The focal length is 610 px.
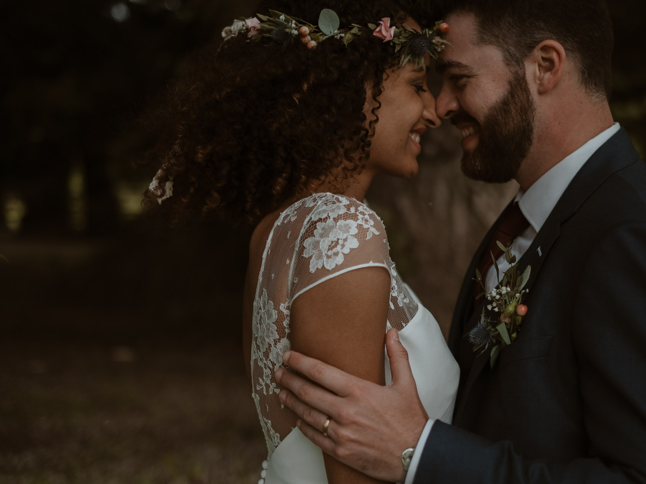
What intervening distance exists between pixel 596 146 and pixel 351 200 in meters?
0.98

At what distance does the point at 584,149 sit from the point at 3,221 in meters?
27.0

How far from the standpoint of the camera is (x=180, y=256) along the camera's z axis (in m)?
8.58

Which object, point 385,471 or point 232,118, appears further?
point 232,118

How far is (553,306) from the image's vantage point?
1.85 meters

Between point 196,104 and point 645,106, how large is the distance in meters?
6.53

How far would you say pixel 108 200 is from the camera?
18.1 metres

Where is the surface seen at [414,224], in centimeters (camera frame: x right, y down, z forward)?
(76, -15, 507)

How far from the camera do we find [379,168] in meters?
2.36

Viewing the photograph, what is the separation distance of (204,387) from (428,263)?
10.8 ft

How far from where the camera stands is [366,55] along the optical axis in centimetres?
216

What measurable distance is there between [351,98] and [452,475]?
126cm

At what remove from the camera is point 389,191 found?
16.9ft

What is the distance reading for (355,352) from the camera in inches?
68.6

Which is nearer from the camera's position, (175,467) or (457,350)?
(457,350)

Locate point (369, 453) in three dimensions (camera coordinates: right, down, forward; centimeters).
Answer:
(13, 59, 170)

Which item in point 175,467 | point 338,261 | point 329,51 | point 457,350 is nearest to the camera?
point 338,261

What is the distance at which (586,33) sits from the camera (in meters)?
2.29

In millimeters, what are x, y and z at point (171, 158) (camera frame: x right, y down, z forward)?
(-606, -335, 2467)

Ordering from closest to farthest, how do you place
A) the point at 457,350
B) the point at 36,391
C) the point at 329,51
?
the point at 329,51
the point at 457,350
the point at 36,391

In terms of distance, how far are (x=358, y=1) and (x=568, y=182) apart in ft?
3.26

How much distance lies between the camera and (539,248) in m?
2.00
